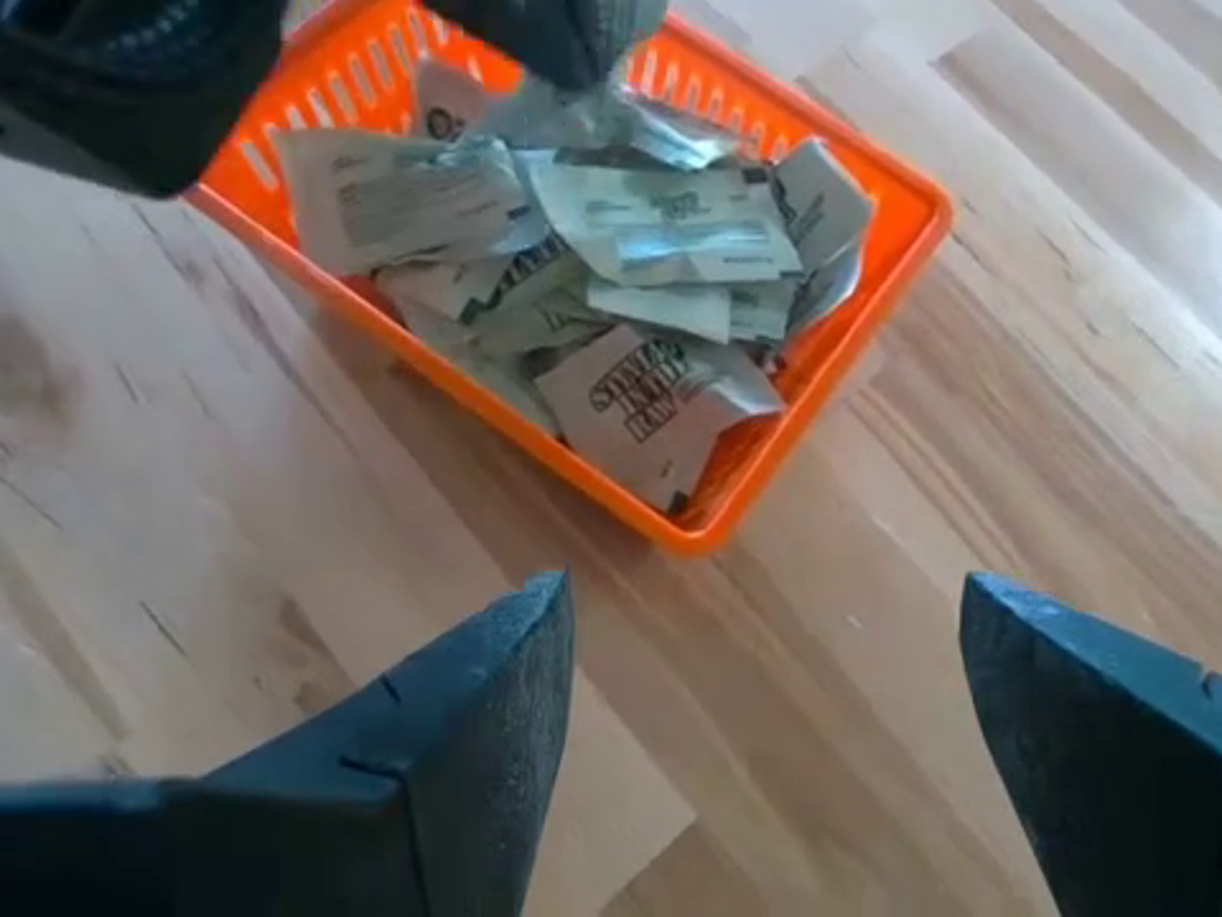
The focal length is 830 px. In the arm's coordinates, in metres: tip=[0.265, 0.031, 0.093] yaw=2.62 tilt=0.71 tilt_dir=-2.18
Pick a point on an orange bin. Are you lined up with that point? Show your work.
Orange bin: at (821, 304)
Spot straight below the gripper: (704, 681)
Error right in the image ~ 0.024 m
Error up in the image ~ 0.087 m
Image right, in the arm's axes = (cos(yaw), sin(yaw)) = (cos(2.62), sin(2.62)) = (-0.867, 0.498)
Image up, in the arm's axes = (-sin(yaw), cos(yaw)) = (-0.498, -0.867)
Move = error right * image right + error up * image up = 0.024 * (-0.867, 0.498) + 0.087 * (-0.498, -0.867) = (-0.064, -0.063) m
Goal = tip + move = (0.265, 0.031) + (-0.064, -0.063) = (0.201, -0.032) m
Distance to move = sqrt((-0.064)**2 + (-0.063)**2) = 0.090 m
Lined up (within 0.02 m)? 0.090 >= 0.02, so no
